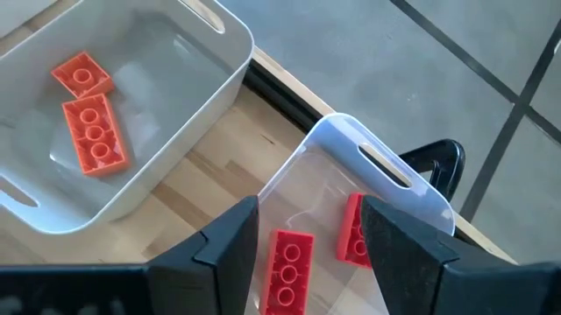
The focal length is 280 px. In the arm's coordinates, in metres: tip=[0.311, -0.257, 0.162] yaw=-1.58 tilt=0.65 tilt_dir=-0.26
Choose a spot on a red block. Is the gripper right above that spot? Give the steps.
Red block: pixel (289, 265)
Where the gripper would land: (263, 224)
Gap right in the picture ≈ 0.020 m
Gap up in the picture ≈ -0.036 m
Picture right, in the arm's axes = (cos(yaw), sin(yaw)) = (cos(-1.58), sin(-1.58)) = (-0.009, -1.000)
Picture up, in the arm's axes = (-sin(yaw), cos(yaw)) = (1.000, -0.009)
Move = gap right × picture right + gap up × picture up = 0.020 × (-0.009, -1.000) + (-0.036) × (1.000, -0.009) = (-0.036, -0.020) m
Target = tip + move = (0.311, -0.257) + (-0.036, -0.020) = (0.275, -0.277) m
Distance to move = √((-0.036)² + (-0.020)²) = 0.041 m
Lined up (within 0.02 m)? 0.041 ≥ 0.02, so no
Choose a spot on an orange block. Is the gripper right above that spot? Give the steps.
Orange block: pixel (100, 148)
Where the gripper would land: (263, 224)
Gap right in the picture ≈ -0.142 m
Gap up in the picture ≈ 0.058 m
Picture right, in the arm's axes = (cos(yaw), sin(yaw)) = (cos(-1.58), sin(-1.58)) = (-0.009, -1.000)
Picture up, in the arm's axes = (-sin(yaw), cos(yaw)) = (1.000, -0.009)
Move = gap right × picture right + gap up × picture up = -0.142 × (-0.009, -1.000) + 0.058 × (1.000, -0.009) = (0.059, 0.141) m
Target = tip + move = (0.311, -0.257) + (0.059, 0.141) = (0.370, -0.116) m
Distance to move = √(0.059² + 0.141²) = 0.153 m
Lined up (within 0.02 m)? 0.153 ≥ 0.02, so no
